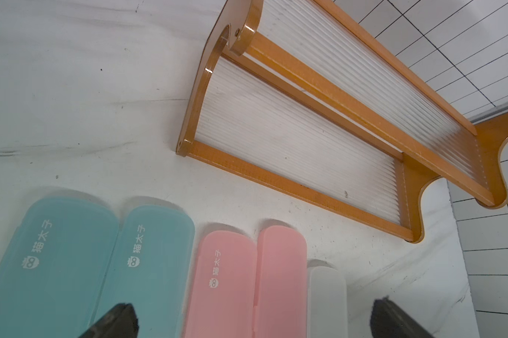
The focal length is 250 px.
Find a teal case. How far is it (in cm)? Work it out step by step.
Position in the image: (146, 279)
Edges: (102, 291), (182, 306)
Apparent size = √((182 - 102)² + (306 - 291)²) = 81 px
Actual size ≈ 7.6 cm
Distance from the camera = focal length · actual size / apparent size = 250 · 7.6 / 81 = 23.5 cm
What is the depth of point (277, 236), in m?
0.34
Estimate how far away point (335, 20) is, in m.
0.31
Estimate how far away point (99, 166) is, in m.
0.26
